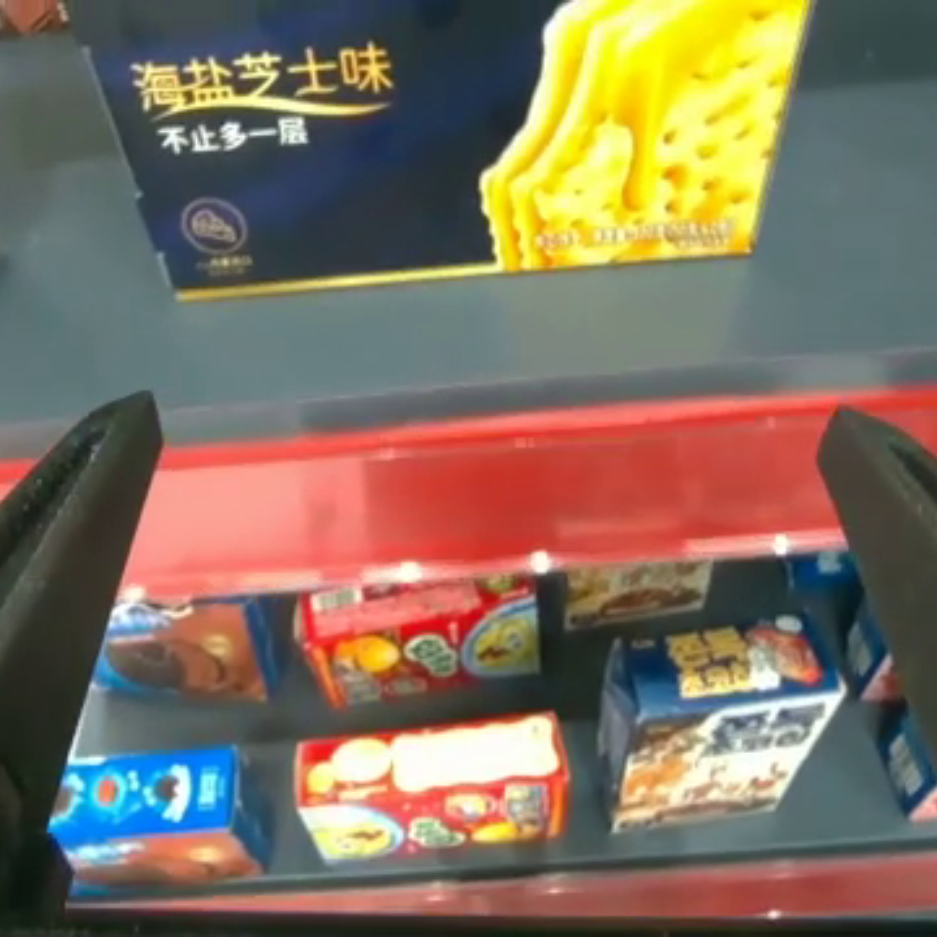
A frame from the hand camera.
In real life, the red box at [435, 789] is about 14.2 cm long.
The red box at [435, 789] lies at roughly 45.1 cm from the camera.
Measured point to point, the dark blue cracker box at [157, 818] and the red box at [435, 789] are 15.1 cm apart.
